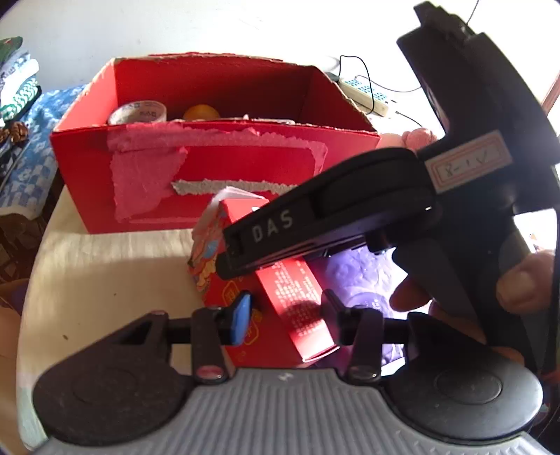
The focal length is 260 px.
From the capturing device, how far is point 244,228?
107 millimetres

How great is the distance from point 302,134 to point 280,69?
0.188 metres

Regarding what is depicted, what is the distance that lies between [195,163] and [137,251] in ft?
0.368

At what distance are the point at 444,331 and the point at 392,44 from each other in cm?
81.7

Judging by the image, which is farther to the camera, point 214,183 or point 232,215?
point 214,183

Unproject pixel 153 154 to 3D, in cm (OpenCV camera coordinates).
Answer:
(-10.5, -6.0, 17.6)

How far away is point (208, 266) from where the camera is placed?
7.59 inches

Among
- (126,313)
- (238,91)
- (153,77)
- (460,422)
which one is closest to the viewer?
(460,422)

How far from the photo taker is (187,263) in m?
0.237

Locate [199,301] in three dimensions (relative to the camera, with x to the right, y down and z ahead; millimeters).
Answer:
(-80, 62, 218)

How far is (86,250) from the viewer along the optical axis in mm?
211

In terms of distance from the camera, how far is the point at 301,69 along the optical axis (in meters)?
0.318

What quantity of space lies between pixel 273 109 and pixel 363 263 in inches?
10.94

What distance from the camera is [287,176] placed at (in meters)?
0.238

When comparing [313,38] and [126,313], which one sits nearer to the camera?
[126,313]

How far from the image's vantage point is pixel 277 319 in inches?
5.52

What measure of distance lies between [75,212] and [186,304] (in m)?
0.187

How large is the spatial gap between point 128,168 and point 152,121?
0.181 metres

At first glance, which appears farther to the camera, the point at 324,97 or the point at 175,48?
the point at 175,48

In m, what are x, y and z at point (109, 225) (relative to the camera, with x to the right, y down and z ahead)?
(-0.184, -0.007, 0.221)

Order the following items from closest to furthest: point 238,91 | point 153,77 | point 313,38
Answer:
point 153,77, point 238,91, point 313,38

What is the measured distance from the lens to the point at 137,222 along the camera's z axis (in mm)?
231

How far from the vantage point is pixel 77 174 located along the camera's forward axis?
0.161 meters
